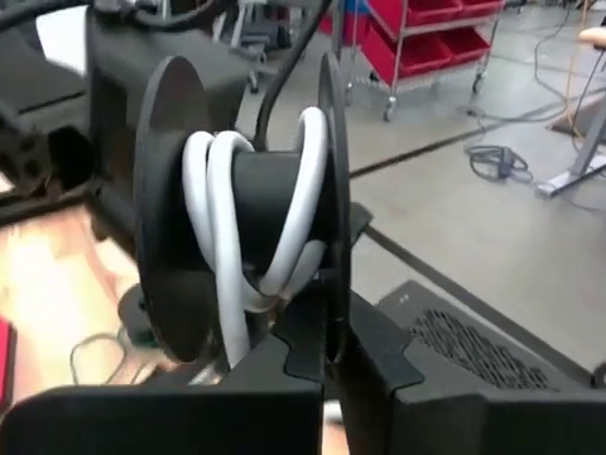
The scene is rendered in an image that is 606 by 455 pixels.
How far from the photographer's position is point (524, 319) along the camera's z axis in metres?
1.456

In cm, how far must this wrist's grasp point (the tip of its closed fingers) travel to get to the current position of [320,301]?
1.8

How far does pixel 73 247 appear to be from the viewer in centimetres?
53.0

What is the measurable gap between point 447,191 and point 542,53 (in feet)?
10.712

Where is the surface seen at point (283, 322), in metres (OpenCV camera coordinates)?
(-0.004, 0.018, 0.079)

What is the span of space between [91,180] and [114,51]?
0.282ft

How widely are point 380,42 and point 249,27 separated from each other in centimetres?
116.9

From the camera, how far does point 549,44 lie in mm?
4666

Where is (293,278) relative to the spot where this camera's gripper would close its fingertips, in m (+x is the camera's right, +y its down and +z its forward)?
(-0.009, -0.007, -0.016)

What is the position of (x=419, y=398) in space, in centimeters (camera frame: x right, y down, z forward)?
(1.5, 2.3, 5.4)

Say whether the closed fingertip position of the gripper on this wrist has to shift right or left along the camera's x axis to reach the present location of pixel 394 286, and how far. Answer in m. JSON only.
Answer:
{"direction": "right", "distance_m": 0.340}

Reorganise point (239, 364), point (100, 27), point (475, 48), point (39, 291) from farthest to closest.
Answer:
point (475, 48), point (39, 291), point (100, 27), point (239, 364)

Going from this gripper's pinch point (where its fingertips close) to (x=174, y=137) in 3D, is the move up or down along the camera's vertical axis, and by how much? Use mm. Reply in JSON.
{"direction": "up", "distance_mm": 40}

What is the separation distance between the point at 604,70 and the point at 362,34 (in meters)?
2.259

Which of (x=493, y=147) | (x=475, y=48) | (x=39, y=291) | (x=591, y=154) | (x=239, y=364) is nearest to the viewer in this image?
(x=239, y=364)

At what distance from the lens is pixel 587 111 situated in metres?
3.013

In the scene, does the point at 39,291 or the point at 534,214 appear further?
the point at 534,214

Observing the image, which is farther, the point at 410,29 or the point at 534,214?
the point at 410,29

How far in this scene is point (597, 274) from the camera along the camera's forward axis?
5.443 ft

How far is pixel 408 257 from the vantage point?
5.633ft

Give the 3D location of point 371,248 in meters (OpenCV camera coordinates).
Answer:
(0.291, 0.089, 1.755)

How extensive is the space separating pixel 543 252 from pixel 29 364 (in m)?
1.898

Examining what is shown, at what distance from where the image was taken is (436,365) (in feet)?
0.212

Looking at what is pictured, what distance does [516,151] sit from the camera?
8.535 feet

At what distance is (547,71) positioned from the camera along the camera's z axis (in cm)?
392.4

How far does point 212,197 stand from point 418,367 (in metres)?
0.053

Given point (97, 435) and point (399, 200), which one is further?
point (399, 200)
